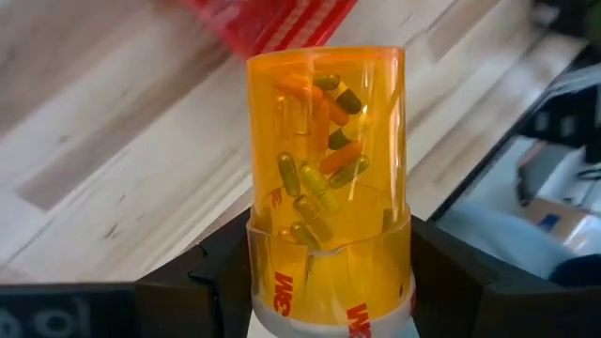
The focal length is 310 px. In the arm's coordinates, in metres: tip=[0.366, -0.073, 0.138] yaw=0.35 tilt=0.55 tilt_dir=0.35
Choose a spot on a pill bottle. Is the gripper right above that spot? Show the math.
Pill bottle: pixel (329, 226)
Where the gripper would land: (214, 141)
Gap right in the image: about -0.021 m (measured in the arm's xy plane; from this camera angle, the point appears right of the landing spot)
Gap up in the image: about 0.019 m (measured in the arm's xy plane; from this camera angle, the point appears below the landing spot)
Image right, in the arm's axes = (cos(yaw), sin(yaw)) = (cos(0.35), sin(0.35)) = (0.939, 0.343)
Image up, in the arm's axes = (-sin(yaw), cos(yaw)) = (-0.343, 0.939)
Move = gap right * image right + gap up * image up = -0.021 * (0.939, 0.343) + 0.019 * (-0.343, 0.939) = (-0.026, 0.011) m
New position = tip + move = (0.366, -0.073) + (-0.026, 0.011) = (0.340, -0.062) m
Distance to move = sqrt((-0.026)^2 + 0.011^2) = 0.028 m
Lined up (within 0.02 m)? 0.028 >= 0.02, so no
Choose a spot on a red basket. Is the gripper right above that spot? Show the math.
Red basket: pixel (261, 26)
Where the gripper would land: (214, 141)
Gap right in the image: about 0.016 m
Gap up in the image: about 0.074 m
Image right, in the arm's axes = (cos(yaw), sin(yaw)) = (cos(0.35), sin(0.35)) = (0.939, 0.343)
Image up, in the arm's axes = (-sin(yaw), cos(yaw)) = (-0.343, 0.939)
Move = gap right * image right + gap up * image up = 0.016 * (0.939, 0.343) + 0.074 * (-0.343, 0.939) = (-0.010, 0.075) m
New position = tip + move = (0.366, -0.073) + (-0.010, 0.075) = (0.356, 0.002) m
Distance to move = sqrt((-0.010)^2 + 0.075^2) = 0.076 m
Lined up (within 0.02 m)? 0.076 >= 0.02, so no
